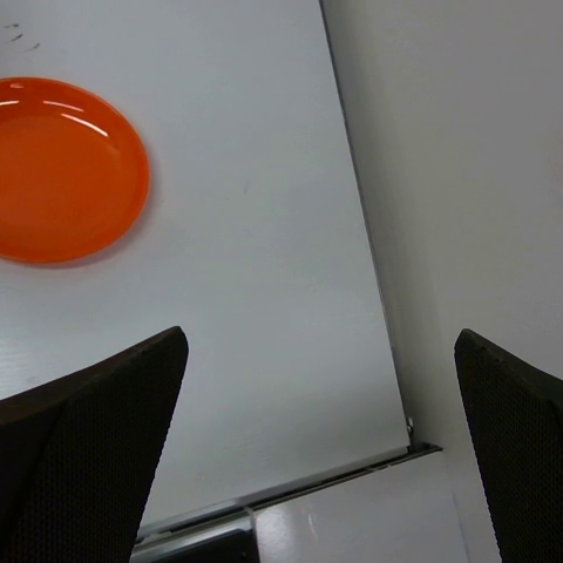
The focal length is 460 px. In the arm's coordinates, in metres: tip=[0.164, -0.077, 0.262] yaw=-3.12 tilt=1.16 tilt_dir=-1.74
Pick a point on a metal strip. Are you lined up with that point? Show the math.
Metal strip: pixel (304, 493)
Spot straight below the gripper: (208, 372)
Gap right in the picture ~ 0.086 m
Gap up in the picture ~ -0.098 m
Picture right, in the arm's axes = (cos(yaw), sin(yaw)) = (cos(-3.12), sin(-3.12)) = (-1.000, -0.022)
Picture up, in the arm's axes = (-sin(yaw), cos(yaw)) = (0.022, -1.000)
Move = gap right * picture right + gap up * picture up = 0.086 * (-1.000, -0.022) + (-0.098) * (0.022, -1.000) = (-0.088, 0.096) m
Target = tip + move = (0.164, -0.077) + (-0.088, 0.096) = (0.076, 0.019) m
Distance to move = sqrt((-0.088)**2 + 0.096**2) = 0.130 m
Lined up (within 0.02 m)? 0.130 >= 0.02, so no
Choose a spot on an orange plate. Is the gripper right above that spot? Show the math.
Orange plate: pixel (40, 164)
Spot straight below the gripper: (208, 372)
Gap right in the picture ~ -0.140 m
Gap up in the picture ~ 0.154 m
Picture right, in the arm's axes = (cos(yaw), sin(yaw)) = (cos(-3.12), sin(-3.12)) = (-1.000, -0.022)
Picture up, in the arm's axes = (-sin(yaw), cos(yaw)) = (0.022, -1.000)
Move = gap right * picture right + gap up * picture up = -0.140 * (-1.000, -0.022) + 0.154 * (0.022, -1.000) = (0.143, -0.151) m
Target = tip + move = (0.164, -0.077) + (0.143, -0.151) = (0.307, -0.228) m
Distance to move = sqrt(0.143**2 + (-0.151)**2) = 0.208 m
Lined up (within 0.02 m)? 0.208 >= 0.02, so no
